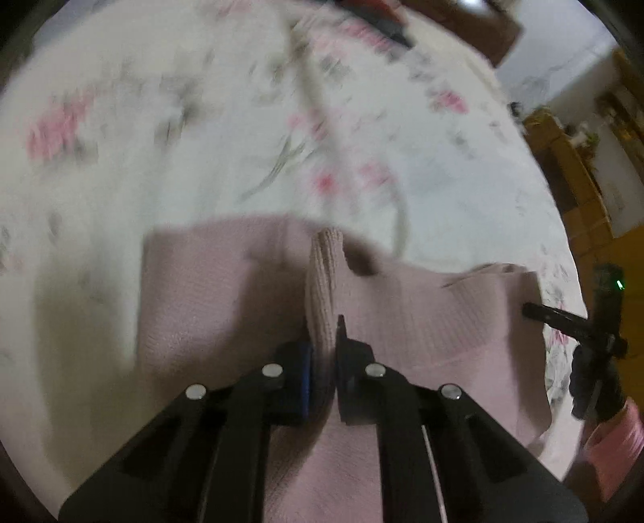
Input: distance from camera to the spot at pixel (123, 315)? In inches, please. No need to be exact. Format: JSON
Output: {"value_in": 5}
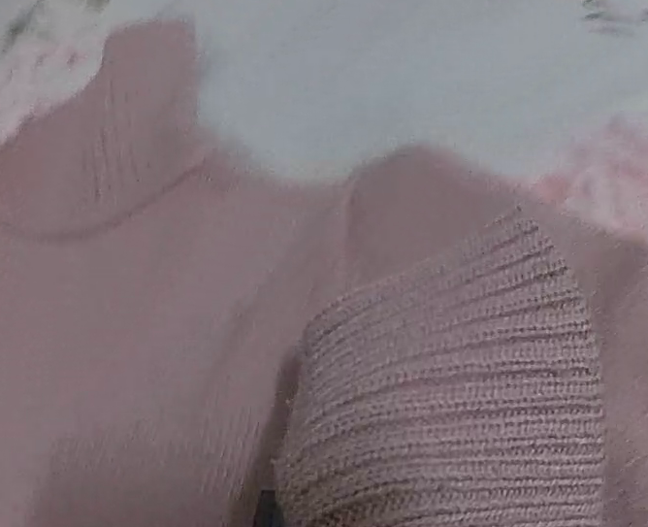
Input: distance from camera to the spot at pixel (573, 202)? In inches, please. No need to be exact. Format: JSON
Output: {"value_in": 9}
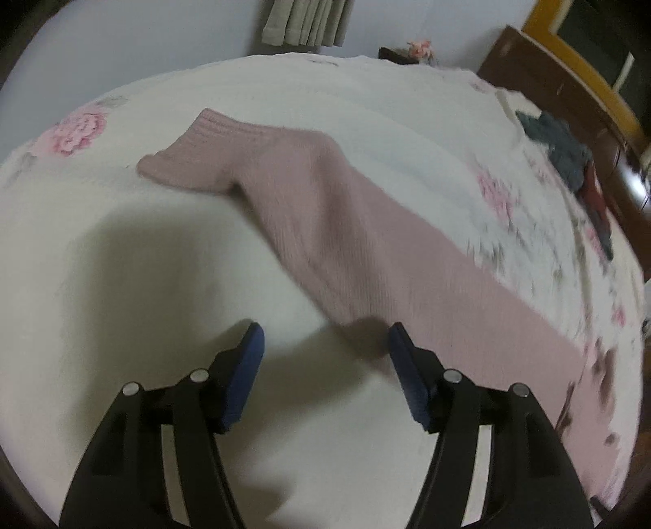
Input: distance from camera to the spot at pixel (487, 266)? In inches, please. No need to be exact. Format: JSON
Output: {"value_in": 8}
